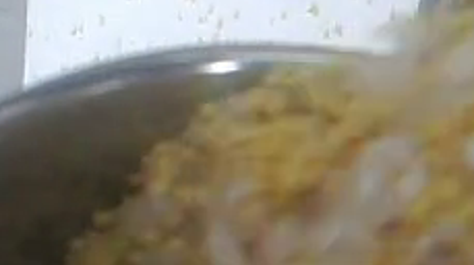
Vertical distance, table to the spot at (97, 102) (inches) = 4.4
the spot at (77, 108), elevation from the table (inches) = 4.5
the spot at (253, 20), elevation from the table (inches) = 0.0
